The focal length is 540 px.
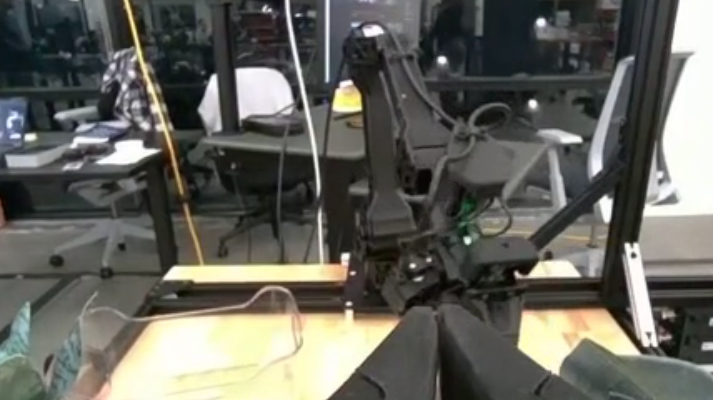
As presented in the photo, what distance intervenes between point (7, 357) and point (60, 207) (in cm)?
372.4

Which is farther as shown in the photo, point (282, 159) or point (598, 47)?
point (598, 47)

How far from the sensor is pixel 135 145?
215.8cm

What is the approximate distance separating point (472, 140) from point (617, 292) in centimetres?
44.7

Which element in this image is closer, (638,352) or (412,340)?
(412,340)

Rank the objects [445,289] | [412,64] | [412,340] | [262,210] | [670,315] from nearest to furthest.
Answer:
[412,340] < [445,289] < [412,64] < [670,315] < [262,210]

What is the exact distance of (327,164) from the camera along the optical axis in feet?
4.018

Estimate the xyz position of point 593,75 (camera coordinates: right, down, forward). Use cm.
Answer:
(154.0, -80.2, 346.3)

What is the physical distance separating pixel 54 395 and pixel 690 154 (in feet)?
11.843

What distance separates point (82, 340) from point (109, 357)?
319mm

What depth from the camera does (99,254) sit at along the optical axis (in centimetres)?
314.8

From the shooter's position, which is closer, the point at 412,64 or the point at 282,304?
the point at 412,64

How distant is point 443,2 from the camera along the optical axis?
342.5 cm

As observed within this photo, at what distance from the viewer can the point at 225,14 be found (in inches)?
52.11

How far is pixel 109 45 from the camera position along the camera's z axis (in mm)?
3209

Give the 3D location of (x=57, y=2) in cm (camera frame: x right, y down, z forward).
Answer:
(-174.9, -115.3, 330.5)

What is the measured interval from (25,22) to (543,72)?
3.180m

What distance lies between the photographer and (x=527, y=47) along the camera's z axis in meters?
3.464

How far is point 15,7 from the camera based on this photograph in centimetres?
331.5

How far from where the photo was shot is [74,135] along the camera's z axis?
231.3cm

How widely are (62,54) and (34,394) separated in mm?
3492

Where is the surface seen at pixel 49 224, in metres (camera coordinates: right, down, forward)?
(-2.042, 0.165, 3.669)

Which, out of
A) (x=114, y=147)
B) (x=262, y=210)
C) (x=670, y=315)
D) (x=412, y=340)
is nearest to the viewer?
(x=412, y=340)
